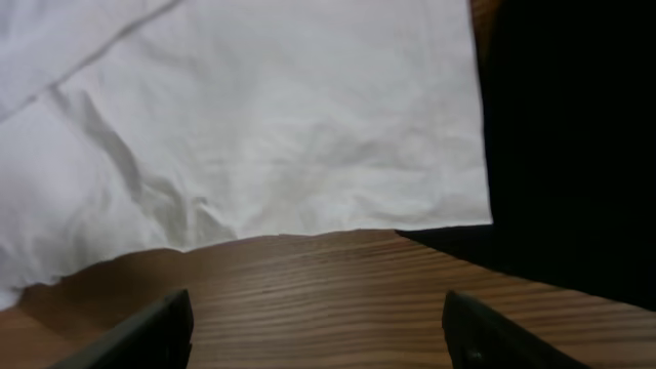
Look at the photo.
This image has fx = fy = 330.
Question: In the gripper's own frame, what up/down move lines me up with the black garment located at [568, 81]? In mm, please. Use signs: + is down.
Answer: -48

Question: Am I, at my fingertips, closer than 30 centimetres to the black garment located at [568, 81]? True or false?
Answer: true

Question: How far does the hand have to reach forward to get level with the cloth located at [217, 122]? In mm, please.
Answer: 161

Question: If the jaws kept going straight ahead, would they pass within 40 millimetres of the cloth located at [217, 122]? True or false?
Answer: false

